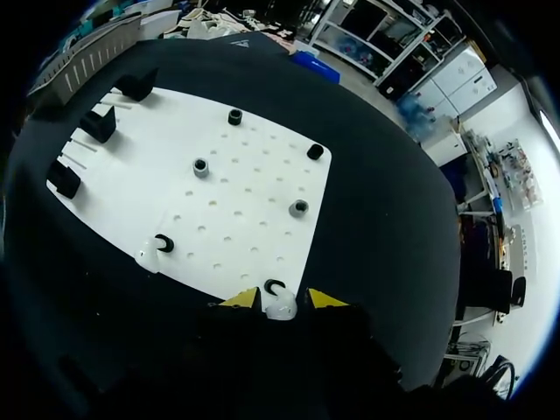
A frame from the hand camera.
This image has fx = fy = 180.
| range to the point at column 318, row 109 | 0.202 m |
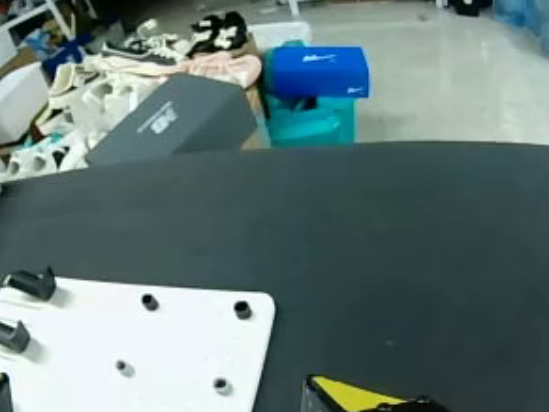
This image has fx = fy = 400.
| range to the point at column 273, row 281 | 0.317 m |
